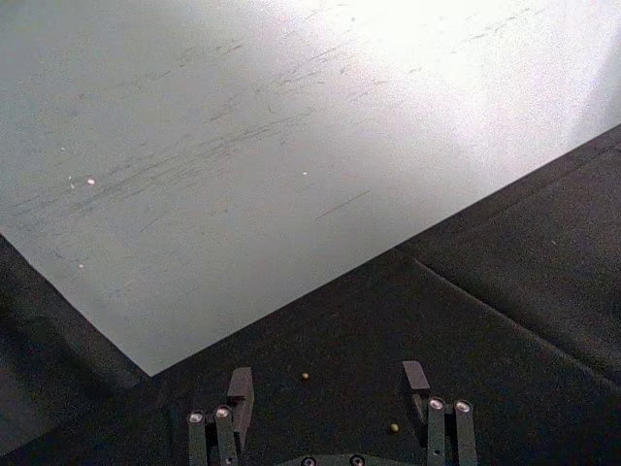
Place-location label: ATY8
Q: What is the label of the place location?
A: ATY8
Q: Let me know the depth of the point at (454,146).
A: approximately 790 mm
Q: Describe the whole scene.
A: A scuffed, pale grey flat surface with a few small specks fills the upper part of the view, with black material around its edges. At the bottom, a dark two-fingered gripper is open, and two tiny round yellowish-brown bits lie on the black material nearby.
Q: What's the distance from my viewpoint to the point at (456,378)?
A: approximately 279 mm
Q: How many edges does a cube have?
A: A cube has twelve edges.
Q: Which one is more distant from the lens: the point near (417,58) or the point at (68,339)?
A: the point near (417,58)
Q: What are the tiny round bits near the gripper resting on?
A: The black material.
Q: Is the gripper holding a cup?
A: No, it's empty.
